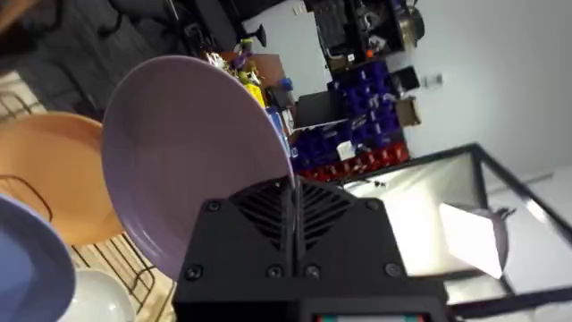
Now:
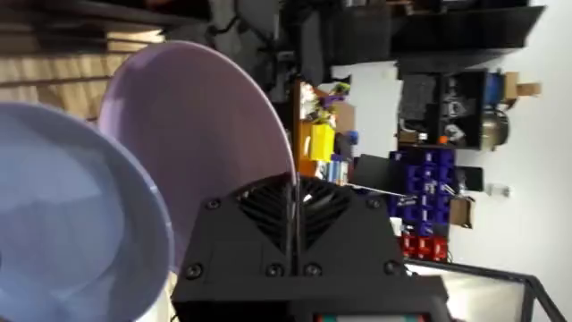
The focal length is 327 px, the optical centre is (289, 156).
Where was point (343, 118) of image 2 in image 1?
[269, 70]
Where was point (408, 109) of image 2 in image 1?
[329, 36]
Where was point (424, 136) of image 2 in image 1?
[352, 57]
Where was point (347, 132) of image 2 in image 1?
[277, 82]
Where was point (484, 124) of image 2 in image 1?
[401, 24]
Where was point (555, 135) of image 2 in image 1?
[463, 12]
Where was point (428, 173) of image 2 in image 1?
[368, 89]
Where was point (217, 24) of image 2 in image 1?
[105, 23]
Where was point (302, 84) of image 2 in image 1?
[207, 54]
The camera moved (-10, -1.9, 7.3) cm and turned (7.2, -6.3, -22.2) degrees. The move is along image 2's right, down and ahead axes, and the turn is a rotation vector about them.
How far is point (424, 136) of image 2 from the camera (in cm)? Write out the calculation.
In image 1: (352, 57)
Lens distortion: small
Corrected for the turn = (352, 57) rotated by (-7.2, 6.3, 22.2) degrees = (413, 135)
Parallax in x = 413 − 424 = -11 px
Pixels from centre = 413 − 289 = 124 px
Depth = (focal length × move right − pixels from centre × move ahead) ÷ parallax = (327 × (-10) − 124 × 7.3) ÷ (-11) = (-3270 − 905.2) ÷ (-11) = -4175.2 ÷ (-11) = 379.6 cm
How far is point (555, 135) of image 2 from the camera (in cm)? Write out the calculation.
In image 1: (463, 12)
Lens distortion: small
Corrected for the turn = (463, 12) rotated by (-7.2, 6.3, 22.2) degrees = (541, 134)
Parallax in x = 541 − 555 = -14 px
Pixels from centre = 541 − 289 = 252 px
Depth = (focal length × move right − pixels from centre × move ahead) ÷ parallax = (327 × (-10) − 252 × 7.3) ÷ (-14) = (-3270 − 1839.6) ÷ (-14) = -5109.6 ÷ (-14) = 365.0 cm
